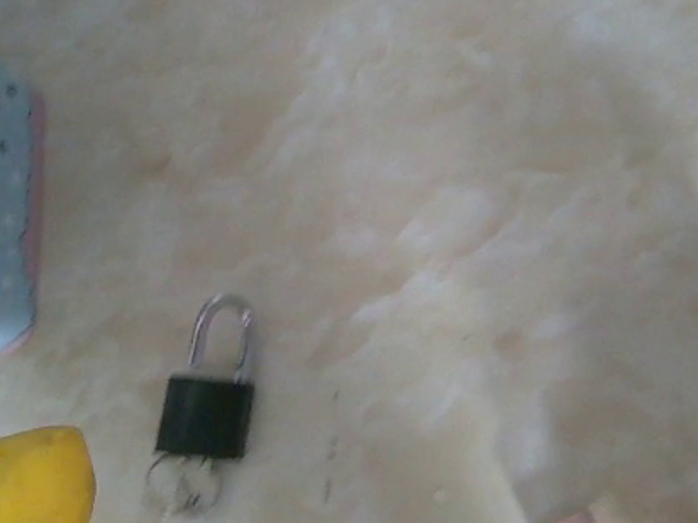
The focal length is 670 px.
- What depth does the camera see the surface at column 446, row 53 at, in mm? Roughly is fine. Say it as you would aloud.
- two hundred eighty-two millimetres
- Give an estimate of the distance between the silver shackle @ column 197, row 341 and the surface at column 559, row 496. Give it in mm. Roughly is fine. Say it as you would aloud.
- one hundred forty-seven millimetres
- From where the camera sits, does the surface at column 36, row 154 lie nearer than the surface at column 461, row 432?
- no
- How far off is the silver shackle @ column 197, row 341 from whoever took this picture, in mm? Roughly is fine. Say it as you would aloud.
- two hundred seventy-two millimetres
- What's the distance to the surface at column 97, row 261 from the camera position, in mm? Roughly is fine. Say it as you would aloud.
- two hundred ninety-three millimetres
- Give the 3D distance separating the surface at column 36, row 154 and the surface at column 97, row 261. Give it in mm. Roughly is fine. Say it as you would aloud.
- sixty millimetres
